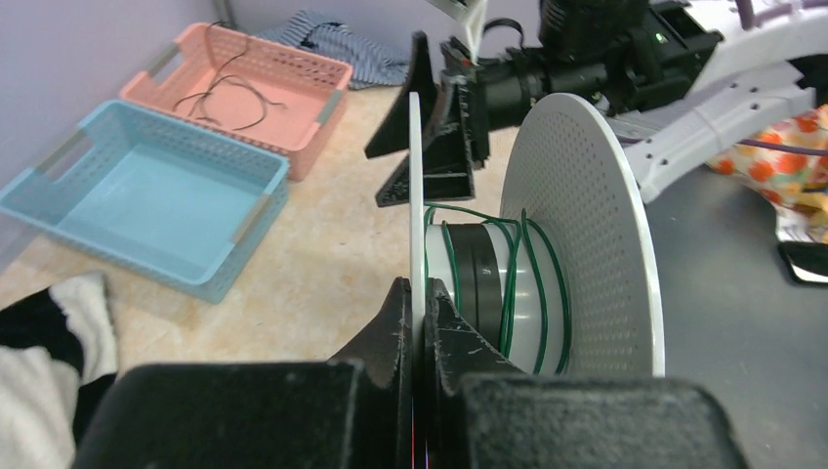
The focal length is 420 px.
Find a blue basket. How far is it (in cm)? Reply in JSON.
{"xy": [153, 192], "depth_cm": 62.7}
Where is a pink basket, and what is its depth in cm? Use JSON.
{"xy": [297, 77], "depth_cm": 74.8}
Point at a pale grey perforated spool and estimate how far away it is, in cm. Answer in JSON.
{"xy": [570, 181], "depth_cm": 16.2}
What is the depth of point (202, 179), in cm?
64.9
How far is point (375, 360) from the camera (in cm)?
8.1
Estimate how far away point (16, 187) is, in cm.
51.9
